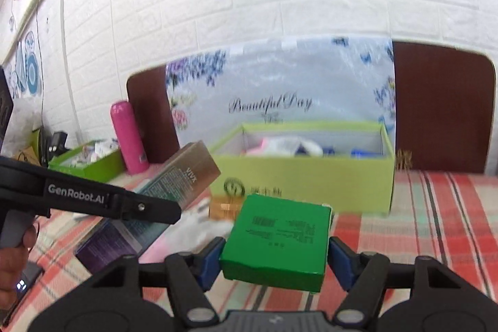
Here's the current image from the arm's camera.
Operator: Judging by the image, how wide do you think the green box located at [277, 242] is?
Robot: 5.3 centimetres.
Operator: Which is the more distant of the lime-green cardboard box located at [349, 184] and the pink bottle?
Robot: The pink bottle.
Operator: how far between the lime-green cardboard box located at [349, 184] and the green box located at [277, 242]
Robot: 21.8 centimetres.
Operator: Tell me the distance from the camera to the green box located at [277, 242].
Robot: 13.3 centimetres.
